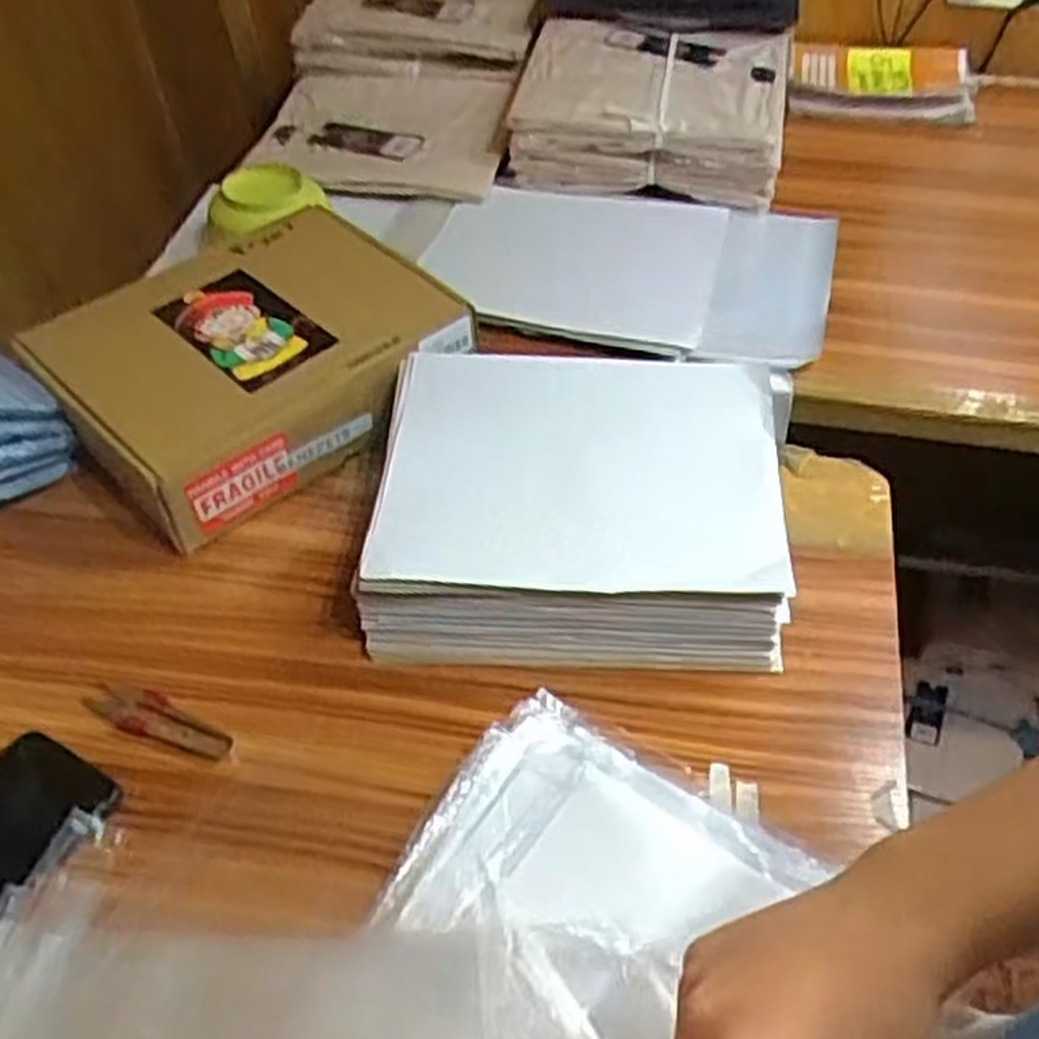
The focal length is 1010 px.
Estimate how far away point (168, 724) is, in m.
0.596
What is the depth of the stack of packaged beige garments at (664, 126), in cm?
102.0
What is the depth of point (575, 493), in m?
0.629
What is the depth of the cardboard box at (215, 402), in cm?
76.5
